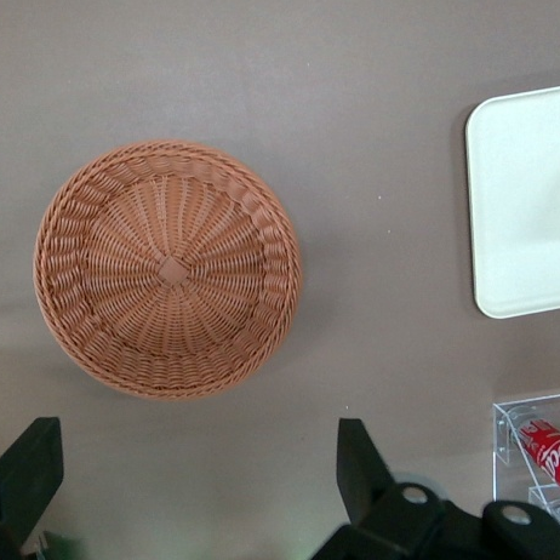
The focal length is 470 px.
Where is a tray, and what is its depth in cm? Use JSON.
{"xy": [527, 195], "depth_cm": 56.3}
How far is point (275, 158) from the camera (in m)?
0.547
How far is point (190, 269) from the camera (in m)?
0.560
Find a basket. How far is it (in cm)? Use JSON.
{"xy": [166, 270], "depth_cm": 56.0}
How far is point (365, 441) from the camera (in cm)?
13.0
